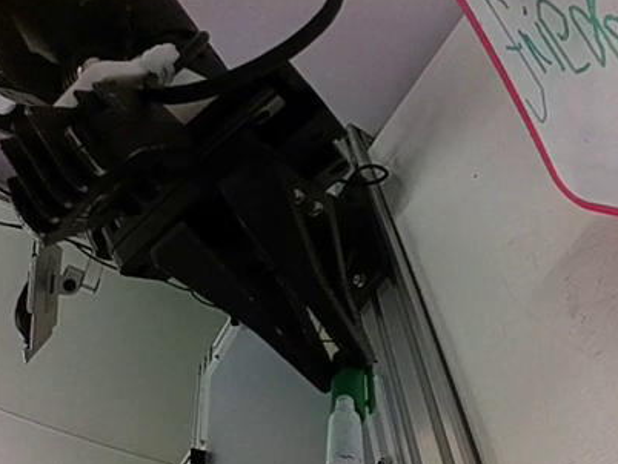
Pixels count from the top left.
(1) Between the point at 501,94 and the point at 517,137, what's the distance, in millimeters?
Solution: 71 mm
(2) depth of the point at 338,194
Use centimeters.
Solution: 65.4 cm
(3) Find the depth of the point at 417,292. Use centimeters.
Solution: 46.9 cm
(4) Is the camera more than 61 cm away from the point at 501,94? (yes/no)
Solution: no
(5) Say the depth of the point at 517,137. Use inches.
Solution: 16.7 in
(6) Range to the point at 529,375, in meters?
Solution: 0.310 m
